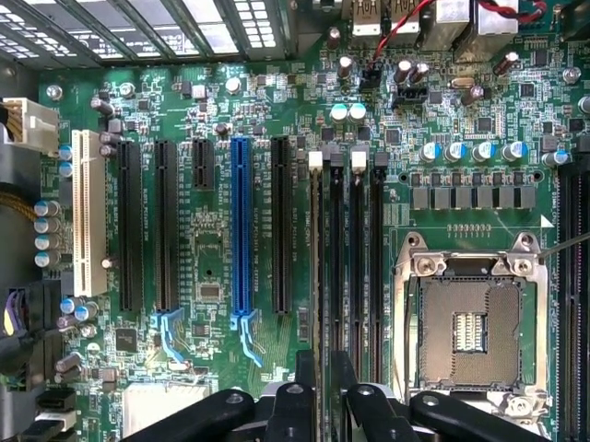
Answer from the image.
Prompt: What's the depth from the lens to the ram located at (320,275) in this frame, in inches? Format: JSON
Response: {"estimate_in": 7.4}

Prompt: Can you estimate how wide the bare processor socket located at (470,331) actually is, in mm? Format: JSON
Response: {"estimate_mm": 48}

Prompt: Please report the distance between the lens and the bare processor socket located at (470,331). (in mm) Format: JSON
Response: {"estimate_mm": 184}

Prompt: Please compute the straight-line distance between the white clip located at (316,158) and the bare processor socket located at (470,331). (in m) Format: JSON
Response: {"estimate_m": 0.118}

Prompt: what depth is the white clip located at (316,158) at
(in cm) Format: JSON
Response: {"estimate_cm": 17.2}

